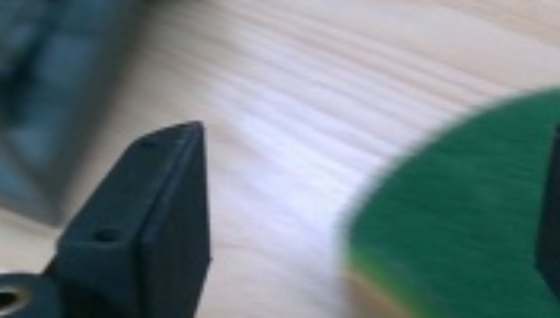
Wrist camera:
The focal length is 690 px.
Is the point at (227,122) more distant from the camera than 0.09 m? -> Yes
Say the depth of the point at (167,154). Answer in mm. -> Roughly 94 mm
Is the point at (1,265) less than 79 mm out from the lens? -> No
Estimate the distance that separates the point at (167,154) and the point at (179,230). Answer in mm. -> Roughly 11 mm
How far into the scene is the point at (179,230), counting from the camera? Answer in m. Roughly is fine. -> Roughly 0.09 m
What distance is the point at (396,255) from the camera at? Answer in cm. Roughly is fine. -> Roughly 14 cm
